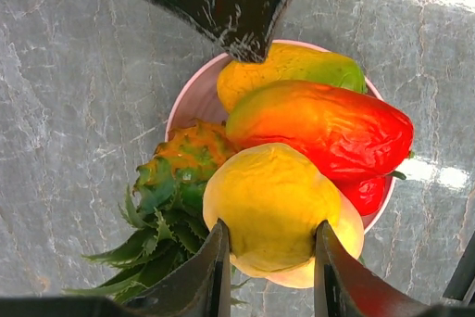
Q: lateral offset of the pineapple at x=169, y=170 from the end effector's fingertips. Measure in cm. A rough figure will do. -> Around 7 centimetres left.
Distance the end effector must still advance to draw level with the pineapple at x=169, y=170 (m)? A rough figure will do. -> About 0.08 metres along the axis.
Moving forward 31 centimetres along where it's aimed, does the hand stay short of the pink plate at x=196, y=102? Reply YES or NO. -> NO
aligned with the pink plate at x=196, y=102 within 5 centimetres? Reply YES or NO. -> NO
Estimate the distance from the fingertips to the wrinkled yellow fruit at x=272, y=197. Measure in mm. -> Roughly 16 millimetres.
